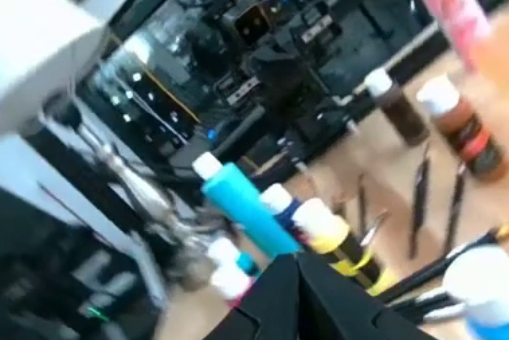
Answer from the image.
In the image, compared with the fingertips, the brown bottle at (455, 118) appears higher.
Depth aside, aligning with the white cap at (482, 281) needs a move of 80 millimeters to the right and 40 millimeters down.
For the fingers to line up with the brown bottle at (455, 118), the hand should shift 150 millimeters to the right.
